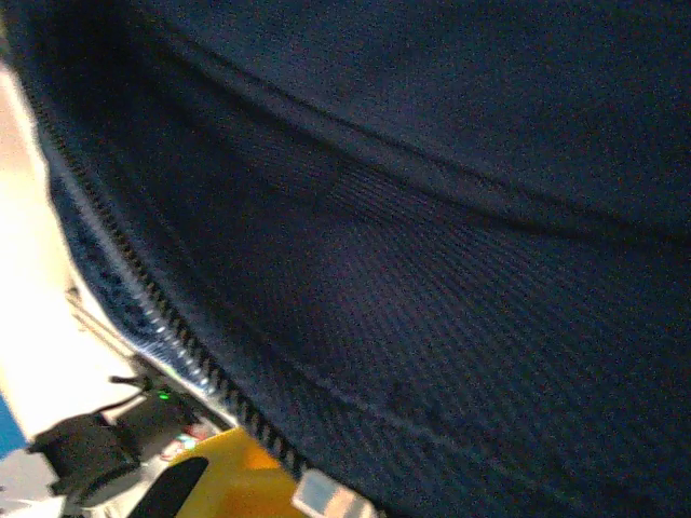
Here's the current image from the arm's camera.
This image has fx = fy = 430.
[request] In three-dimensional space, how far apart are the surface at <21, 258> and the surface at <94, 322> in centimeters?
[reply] About 13.5 cm
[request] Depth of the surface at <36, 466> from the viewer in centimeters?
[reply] About 37.4 cm
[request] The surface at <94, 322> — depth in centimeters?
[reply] About 63.2 cm
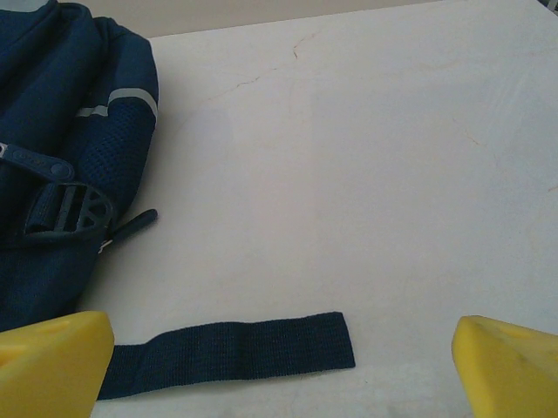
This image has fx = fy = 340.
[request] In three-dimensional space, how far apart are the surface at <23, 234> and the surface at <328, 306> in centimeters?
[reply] About 14.3 cm
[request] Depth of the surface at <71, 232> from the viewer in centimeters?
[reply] About 15.4 cm
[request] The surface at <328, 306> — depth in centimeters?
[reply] About 16.5 cm
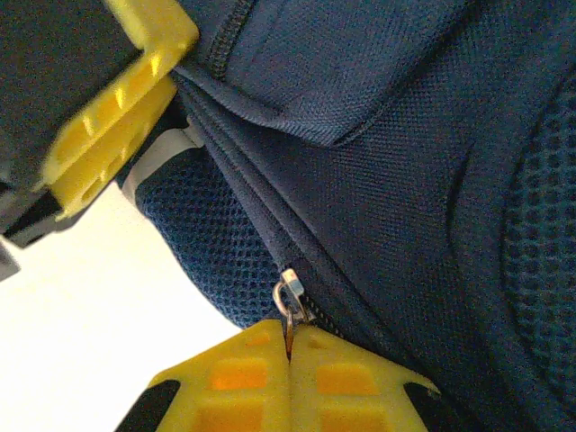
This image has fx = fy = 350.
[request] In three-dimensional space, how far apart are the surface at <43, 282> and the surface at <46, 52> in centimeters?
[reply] About 20.3 cm
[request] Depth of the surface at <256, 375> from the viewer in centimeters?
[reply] About 7.0 cm
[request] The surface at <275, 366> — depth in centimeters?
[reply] About 6.9 cm
